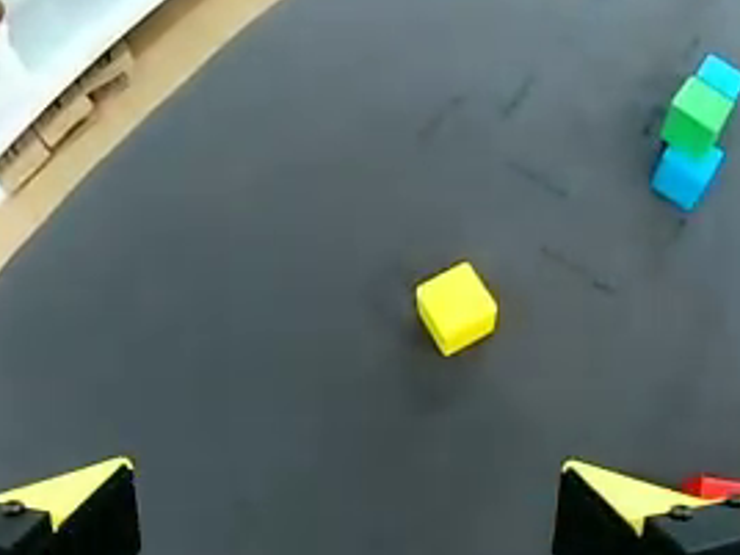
Hauling the yellow cube at column 456, row 302 over to the green cube at column 699, row 109, which side of the yellow cube at column 456, row 302 is the trailing side, right or left? left
Which side of the blue cube at column 683, row 178 is the inner side, facing the yellow cube at column 456, row 302, in the image, right or left? left
Panning which way, right or left, would carry the blue cube at column 683, row 178 out of view before it ever reaches the centre? left
